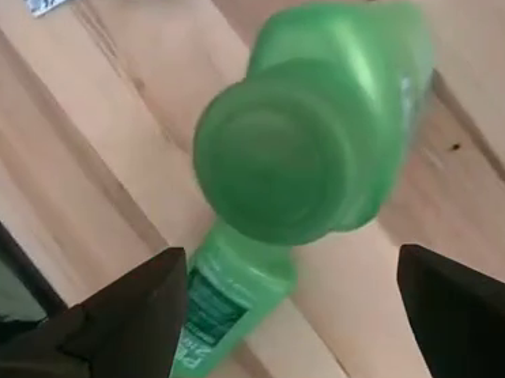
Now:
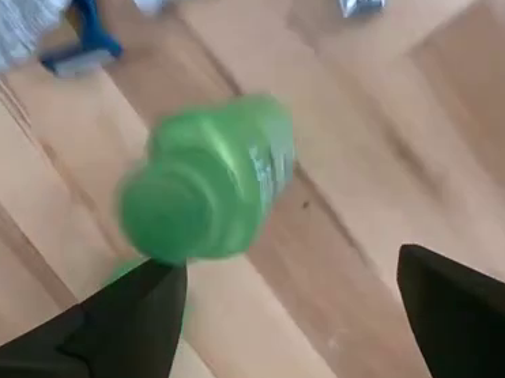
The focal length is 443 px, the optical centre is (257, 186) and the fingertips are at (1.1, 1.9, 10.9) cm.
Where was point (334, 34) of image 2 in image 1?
out of view
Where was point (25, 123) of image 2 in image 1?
[111, 53]
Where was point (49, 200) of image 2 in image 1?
[139, 140]
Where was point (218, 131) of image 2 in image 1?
[353, 35]
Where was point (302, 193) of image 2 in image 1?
[452, 132]
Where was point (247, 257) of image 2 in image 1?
[377, 219]
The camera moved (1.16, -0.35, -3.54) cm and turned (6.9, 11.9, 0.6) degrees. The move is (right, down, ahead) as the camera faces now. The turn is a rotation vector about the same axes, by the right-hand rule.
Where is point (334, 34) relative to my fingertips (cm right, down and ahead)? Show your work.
In image 1: out of view, so can't triangulate
Depth ≈ 16.1 cm
Right of the camera = (x − centre x) × depth ÷ focal length = (334 − 257) × 16.1 ÷ 443 = 2.8 cm
Down from the camera = (y − centre y) × depth ÷ focal length = (34 − 186) × 16.1 ÷ 443 = -5.5 cm
From the fingertips = (right, down, depth) − fingertips = (2.8, -5.5, 16.1) − (1.1, 1.9, 10.9) = (1.7, -7.4, 5.2) cm
Between the fingers? no
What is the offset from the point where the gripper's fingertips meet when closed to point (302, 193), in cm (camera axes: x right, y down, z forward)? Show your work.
In image 1: (452, 132)
Lens distortion: small
Corrected for the turn = (452, 132) rotated by (-6.9, -11.9, -0.6) degrees = (349, 186)
Parallax in x = 349 − 302 = 47 px
Pixels from centre = 349 − 257 = 92 px
Depth = (focal length × move right − pixels from centre × move ahead) ÷ parallax = (443 × 1.16 − 92 × (-3.54)) ÷ 47 = (513.88 − (-325.68)) ÷ 47 = 839.56 ÷ 47 = 17.9 cm
Right of the camera = (x − centre x) × depth ÷ focal length = (302 − 257) × 17.9 ÷ 443 = 1.8 cm
Down from the camera = (y − centre y) × depth ÷ focal length = (193 − 186) × 17.9 ÷ 443 = 0.3 cm
From the fingertips = (right, down, depth) − fingertips = (1.8, 0.3, 17.9) − (1.1, 1.9, 10.9) = (0.7, -1.6, 7.0) cm
Between the fingers? no
